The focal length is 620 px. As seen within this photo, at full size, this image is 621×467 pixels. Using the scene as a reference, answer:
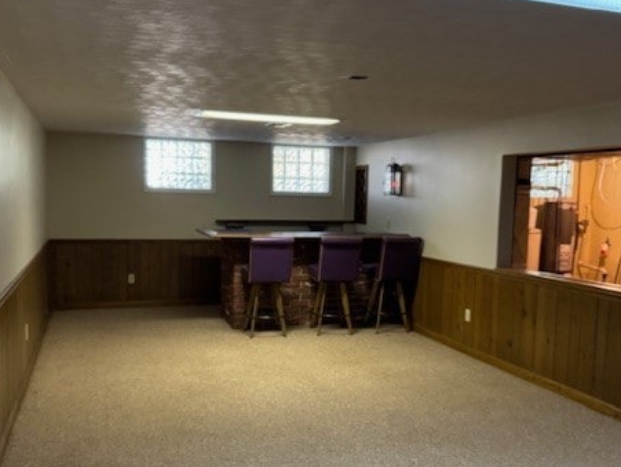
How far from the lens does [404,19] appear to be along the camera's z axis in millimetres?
2422

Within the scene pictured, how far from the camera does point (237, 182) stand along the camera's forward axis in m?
8.05

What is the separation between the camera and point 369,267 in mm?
6700

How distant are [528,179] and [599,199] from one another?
1317 millimetres

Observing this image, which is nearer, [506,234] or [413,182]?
[506,234]

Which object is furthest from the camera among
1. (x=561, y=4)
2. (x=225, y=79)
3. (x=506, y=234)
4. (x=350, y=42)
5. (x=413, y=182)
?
(x=413, y=182)

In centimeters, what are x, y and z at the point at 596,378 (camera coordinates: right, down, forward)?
(201, 102, 436)

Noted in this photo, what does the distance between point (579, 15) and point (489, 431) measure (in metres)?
2.49

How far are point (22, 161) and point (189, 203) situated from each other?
10.7 ft

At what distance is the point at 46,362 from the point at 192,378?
129 cm

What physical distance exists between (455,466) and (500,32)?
2168mm

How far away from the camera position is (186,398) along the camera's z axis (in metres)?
4.20

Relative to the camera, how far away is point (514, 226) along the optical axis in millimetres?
5469

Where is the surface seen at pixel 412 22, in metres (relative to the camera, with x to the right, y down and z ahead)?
(0.39, -0.81, 2.46)

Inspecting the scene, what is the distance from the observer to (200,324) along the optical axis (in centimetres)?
665

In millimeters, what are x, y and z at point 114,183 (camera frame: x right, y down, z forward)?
(-2370, -597, 7474)

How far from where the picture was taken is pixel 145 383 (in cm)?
452

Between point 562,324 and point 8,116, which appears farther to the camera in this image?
point 562,324

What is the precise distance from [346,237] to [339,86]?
103 inches

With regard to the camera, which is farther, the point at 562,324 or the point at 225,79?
the point at 562,324

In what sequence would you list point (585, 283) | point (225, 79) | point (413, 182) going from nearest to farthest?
point (225, 79) → point (585, 283) → point (413, 182)

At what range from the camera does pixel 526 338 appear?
16.5 feet

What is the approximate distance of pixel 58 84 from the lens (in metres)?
3.98
